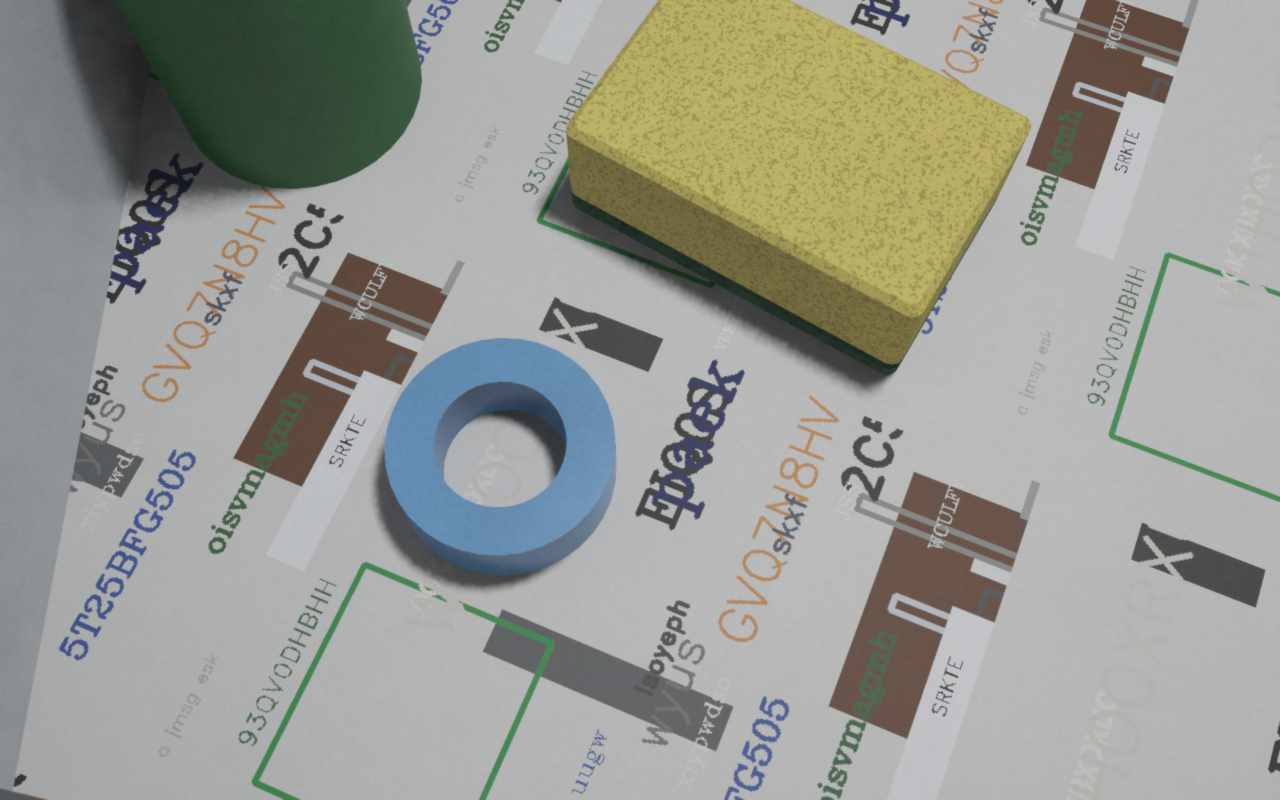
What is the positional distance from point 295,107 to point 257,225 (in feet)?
0.142

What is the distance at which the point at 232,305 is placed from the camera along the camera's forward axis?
0.364 m

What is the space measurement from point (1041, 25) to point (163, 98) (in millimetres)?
252

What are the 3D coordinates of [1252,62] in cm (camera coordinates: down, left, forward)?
(-9.7, -17.5, 39.2)

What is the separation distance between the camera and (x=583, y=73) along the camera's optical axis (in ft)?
1.281

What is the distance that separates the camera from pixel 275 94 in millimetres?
336

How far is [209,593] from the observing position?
335 mm

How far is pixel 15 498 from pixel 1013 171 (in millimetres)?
269

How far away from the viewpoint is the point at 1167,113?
0.386 meters

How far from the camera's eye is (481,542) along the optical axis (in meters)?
0.320

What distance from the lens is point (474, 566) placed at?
0.332 meters

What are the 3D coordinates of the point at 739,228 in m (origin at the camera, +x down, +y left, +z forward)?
(-0.041, -0.024, 0.332)

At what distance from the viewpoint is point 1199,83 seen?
39.0 cm

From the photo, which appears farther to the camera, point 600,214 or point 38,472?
point 600,214

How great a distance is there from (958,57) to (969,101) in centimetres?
5.7

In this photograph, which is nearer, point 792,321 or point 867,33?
point 792,321

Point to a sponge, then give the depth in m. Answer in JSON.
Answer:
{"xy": [793, 166], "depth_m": 0.335}

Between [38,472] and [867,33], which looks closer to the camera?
[38,472]
